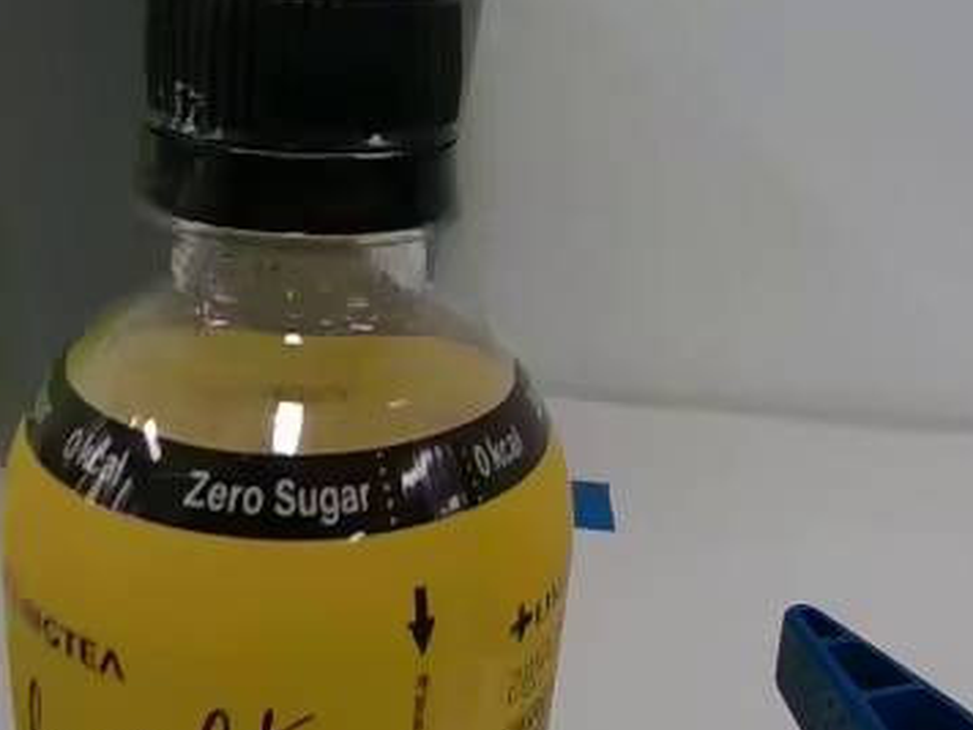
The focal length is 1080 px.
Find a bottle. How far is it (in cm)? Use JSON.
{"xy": [288, 594], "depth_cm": 9.0}
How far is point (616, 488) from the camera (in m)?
0.443
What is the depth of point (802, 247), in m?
0.497
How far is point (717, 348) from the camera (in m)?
0.519
